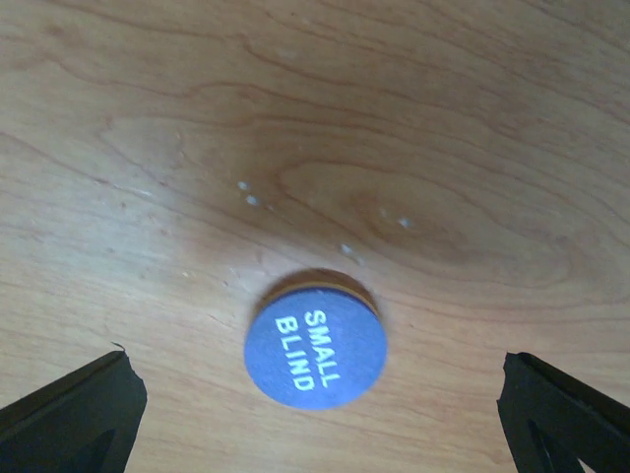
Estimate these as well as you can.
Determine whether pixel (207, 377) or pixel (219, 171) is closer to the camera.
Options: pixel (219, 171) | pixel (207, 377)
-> pixel (219, 171)
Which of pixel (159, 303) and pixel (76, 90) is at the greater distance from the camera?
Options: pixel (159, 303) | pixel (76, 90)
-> pixel (159, 303)
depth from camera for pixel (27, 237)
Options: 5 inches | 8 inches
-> 5 inches
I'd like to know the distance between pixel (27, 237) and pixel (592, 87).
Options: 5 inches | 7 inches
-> 7 inches
